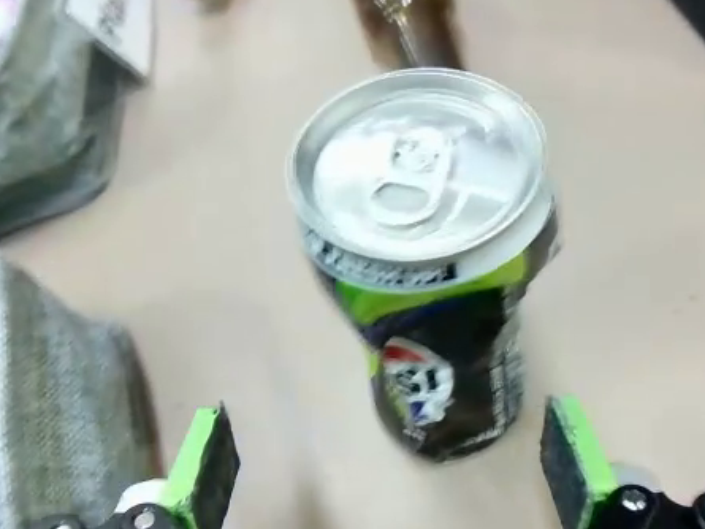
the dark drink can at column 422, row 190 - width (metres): 0.05
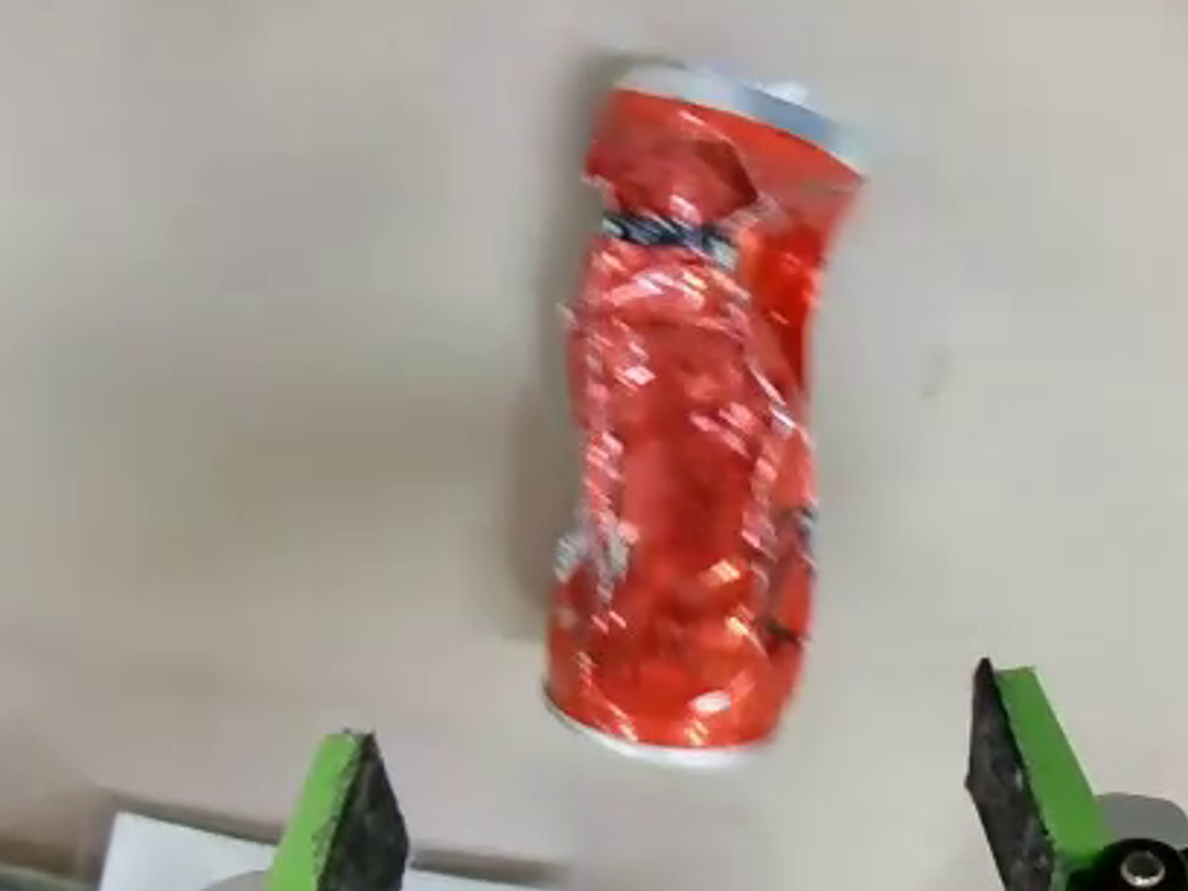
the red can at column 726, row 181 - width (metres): 0.04
